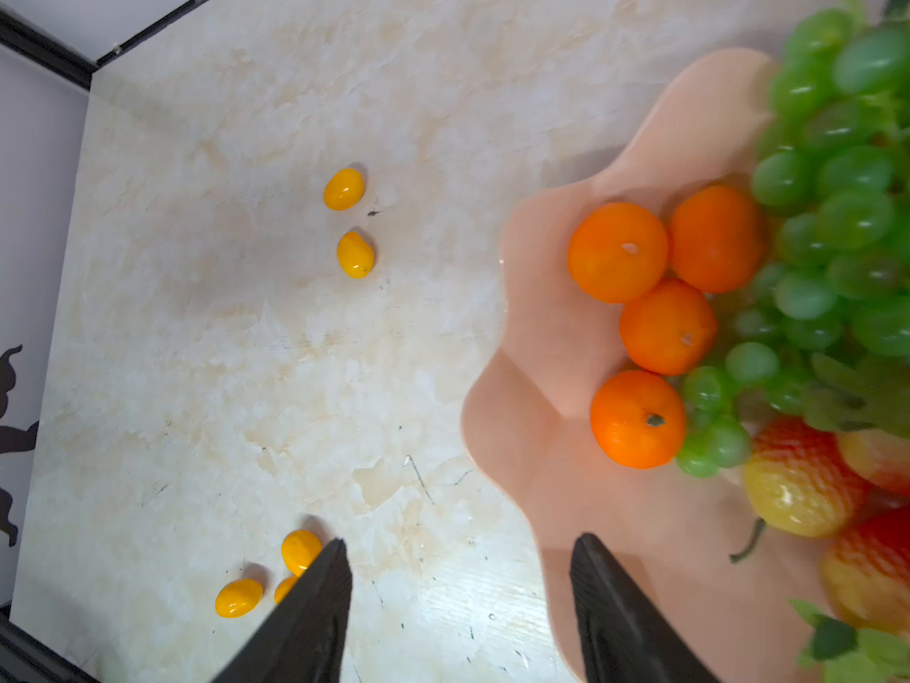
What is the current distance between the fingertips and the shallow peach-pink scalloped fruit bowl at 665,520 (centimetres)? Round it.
14
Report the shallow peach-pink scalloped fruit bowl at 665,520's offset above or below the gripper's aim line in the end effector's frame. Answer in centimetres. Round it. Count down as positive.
7
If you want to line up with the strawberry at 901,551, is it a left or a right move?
right
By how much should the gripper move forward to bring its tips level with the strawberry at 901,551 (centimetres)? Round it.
3
